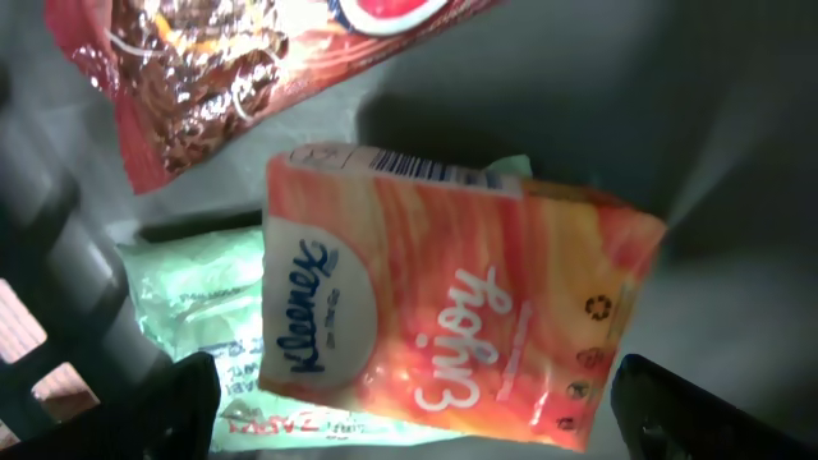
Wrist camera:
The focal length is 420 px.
> What's the lateral misalignment of the pale green pack at pixel (192, 307) relative to the jaws? [cm] Use a full sentence.
I need to move sideways to line up with the pale green pack at pixel (192, 307), and the move is 6.5 centimeters left.
> What left-right shift would put the TCP in line with the orange kleenex tissue pack at pixel (446, 294)? [cm] Use a full sentence.
The horizontal offset in the image from the tool tip to the orange kleenex tissue pack at pixel (446, 294) is 0.7 centimeters right.
> What's the sideways correction so the jaws line up with the shiny red snack bag at pixel (219, 77)? [cm] Use a full sentence.
The horizontal offset in the image from the tool tip to the shiny red snack bag at pixel (219, 77) is 4.3 centimeters left.
> From the tips of the fingers, how far forward along the approach axis is the shiny red snack bag at pixel (219, 77)? [cm] Use a full sentence.
Ignoring sideways offset, the shiny red snack bag at pixel (219, 77) is ahead of the fingertips along the approach axis by 3.0 centimeters.
